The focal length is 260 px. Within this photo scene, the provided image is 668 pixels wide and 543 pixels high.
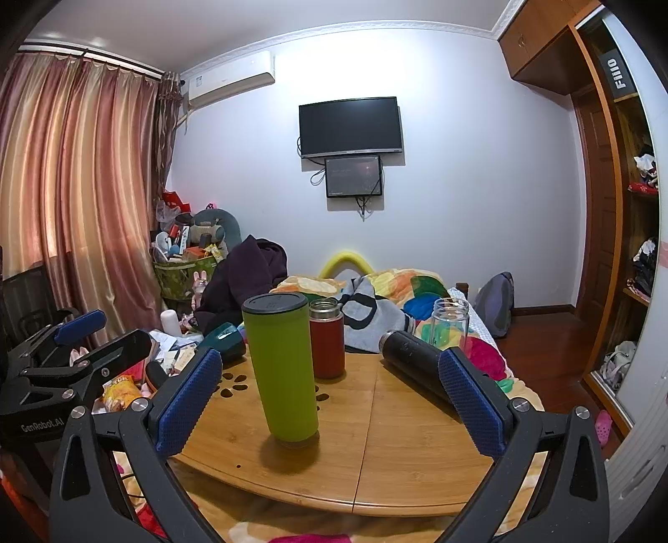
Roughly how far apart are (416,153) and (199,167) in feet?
6.137

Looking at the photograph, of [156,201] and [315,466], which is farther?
[156,201]

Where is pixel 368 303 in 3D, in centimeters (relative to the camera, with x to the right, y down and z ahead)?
(12.0, 7.8, 76.3)

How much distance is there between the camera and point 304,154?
1.770 metres

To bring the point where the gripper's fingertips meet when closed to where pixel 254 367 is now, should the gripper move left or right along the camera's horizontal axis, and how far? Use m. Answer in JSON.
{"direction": "left", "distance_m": 0.077}

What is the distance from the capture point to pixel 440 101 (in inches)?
58.53

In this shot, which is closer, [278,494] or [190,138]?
[278,494]

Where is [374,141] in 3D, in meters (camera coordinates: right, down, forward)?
(0.331, -0.969, 1.643)

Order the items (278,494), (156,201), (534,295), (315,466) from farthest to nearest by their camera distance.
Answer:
(156,201) > (534,295) > (315,466) > (278,494)

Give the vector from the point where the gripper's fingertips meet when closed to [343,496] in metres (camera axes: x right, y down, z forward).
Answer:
(0.015, 0.180, 0.059)

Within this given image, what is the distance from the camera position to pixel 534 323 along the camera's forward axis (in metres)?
1.670

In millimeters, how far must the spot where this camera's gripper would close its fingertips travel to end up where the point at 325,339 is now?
275

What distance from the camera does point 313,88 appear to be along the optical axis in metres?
1.647

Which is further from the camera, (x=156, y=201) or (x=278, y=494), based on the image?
(x=156, y=201)

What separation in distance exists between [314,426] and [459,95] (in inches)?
87.16

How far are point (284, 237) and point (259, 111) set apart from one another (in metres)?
1.115

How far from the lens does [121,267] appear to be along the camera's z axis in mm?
1459

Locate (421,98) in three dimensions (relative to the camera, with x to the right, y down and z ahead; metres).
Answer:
(0.707, -1.354, 1.512)

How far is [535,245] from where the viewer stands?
160.9 cm

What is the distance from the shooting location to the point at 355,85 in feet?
5.182

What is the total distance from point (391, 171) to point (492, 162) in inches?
32.53

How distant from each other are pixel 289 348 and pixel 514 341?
1939 millimetres

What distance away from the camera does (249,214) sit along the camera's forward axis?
2042mm

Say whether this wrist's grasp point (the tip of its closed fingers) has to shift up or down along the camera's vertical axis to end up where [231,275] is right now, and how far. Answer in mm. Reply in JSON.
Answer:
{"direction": "up", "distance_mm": 49}

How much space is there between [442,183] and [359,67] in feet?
3.726

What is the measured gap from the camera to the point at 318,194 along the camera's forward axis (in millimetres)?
1891

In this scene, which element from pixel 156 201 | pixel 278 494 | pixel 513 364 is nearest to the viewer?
pixel 278 494
